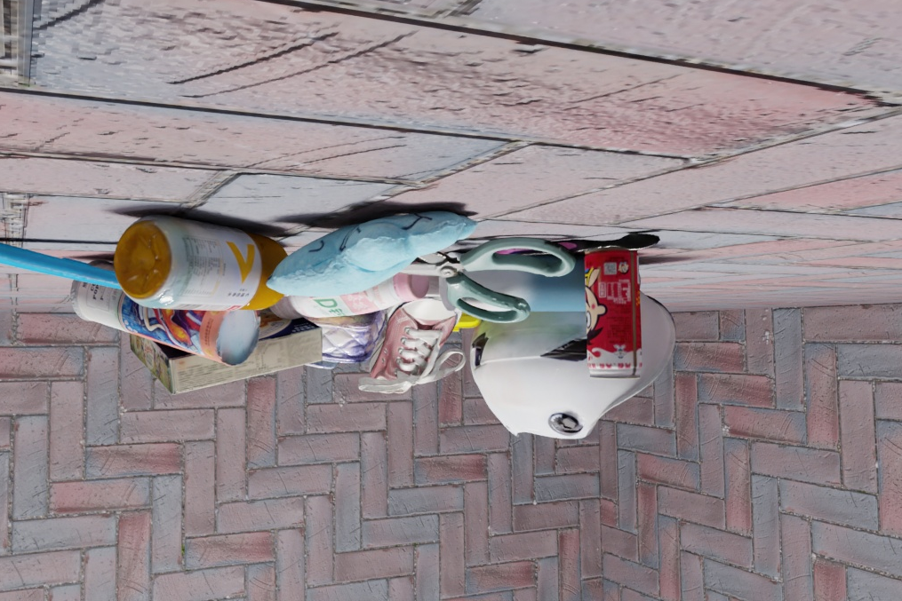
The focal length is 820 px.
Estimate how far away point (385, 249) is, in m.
0.595
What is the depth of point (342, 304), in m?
0.861
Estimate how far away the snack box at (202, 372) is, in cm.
96.6
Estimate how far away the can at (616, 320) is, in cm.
83.4
